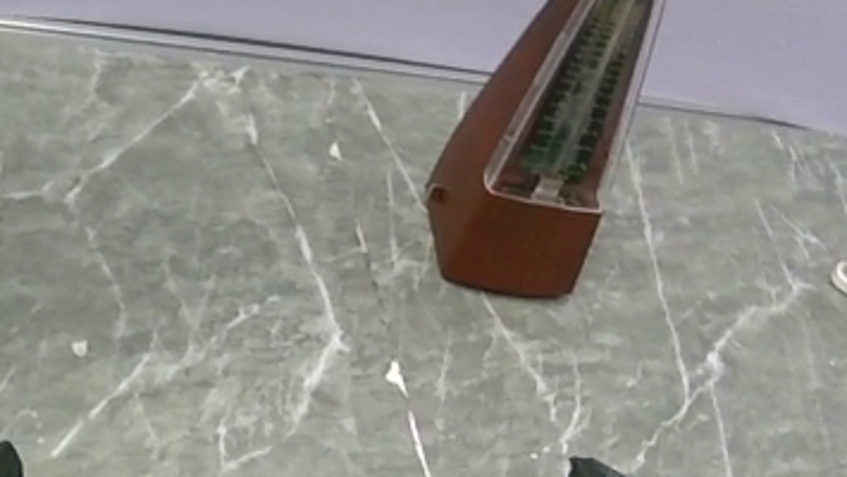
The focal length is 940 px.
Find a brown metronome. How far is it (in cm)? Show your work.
Location: (511, 194)
Edge pixels: (478, 95), (624, 140)
Size in pixels = √((624 − 478)² + (140 − 95)²) = 153 px
Real size ≈ 9.5 cm
Distance = focal length × real size ÷ size in pixels = 940 × 9.5 ÷ 153 = 58.4 cm
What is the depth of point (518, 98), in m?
0.54
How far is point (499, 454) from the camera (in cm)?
52.4
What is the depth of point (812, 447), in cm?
59.4
